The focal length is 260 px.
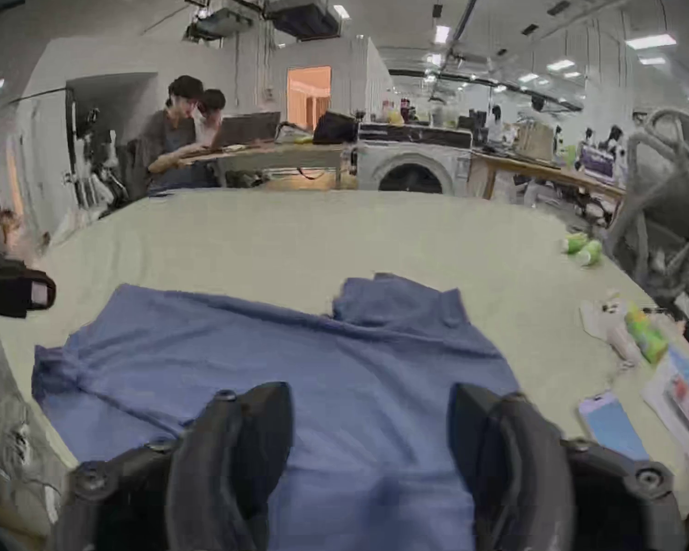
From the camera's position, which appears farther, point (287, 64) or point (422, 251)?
point (287, 64)

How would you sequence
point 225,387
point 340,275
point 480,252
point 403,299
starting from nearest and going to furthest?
1. point 225,387
2. point 403,299
3. point 340,275
4. point 480,252

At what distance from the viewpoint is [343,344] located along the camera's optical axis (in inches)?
11.96

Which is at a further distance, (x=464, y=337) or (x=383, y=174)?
(x=383, y=174)

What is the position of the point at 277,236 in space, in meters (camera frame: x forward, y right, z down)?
(0.607, -0.161, -0.091)

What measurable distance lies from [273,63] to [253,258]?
21.948 feet

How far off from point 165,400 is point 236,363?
0.10 m

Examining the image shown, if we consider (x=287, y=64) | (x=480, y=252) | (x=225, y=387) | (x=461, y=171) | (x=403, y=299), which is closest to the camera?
(x=225, y=387)

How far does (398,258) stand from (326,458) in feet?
1.28

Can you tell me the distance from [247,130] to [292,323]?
1409 millimetres

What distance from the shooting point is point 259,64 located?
4.46m

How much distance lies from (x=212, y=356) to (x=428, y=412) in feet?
0.83

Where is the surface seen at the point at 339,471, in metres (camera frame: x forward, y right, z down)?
(0.181, -0.008, 0.165)

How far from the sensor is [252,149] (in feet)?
3.85

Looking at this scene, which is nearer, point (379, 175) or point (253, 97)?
point (379, 175)

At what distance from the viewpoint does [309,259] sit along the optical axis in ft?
1.67

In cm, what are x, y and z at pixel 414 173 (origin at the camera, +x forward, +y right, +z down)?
(125.0, 35.5, -52.9)

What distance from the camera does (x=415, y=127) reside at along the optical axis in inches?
43.97

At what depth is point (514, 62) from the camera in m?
4.87

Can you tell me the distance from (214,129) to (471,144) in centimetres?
163.9

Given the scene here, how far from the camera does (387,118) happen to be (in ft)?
4.08

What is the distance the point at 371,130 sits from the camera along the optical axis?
46.34 inches

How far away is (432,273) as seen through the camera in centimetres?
45.4
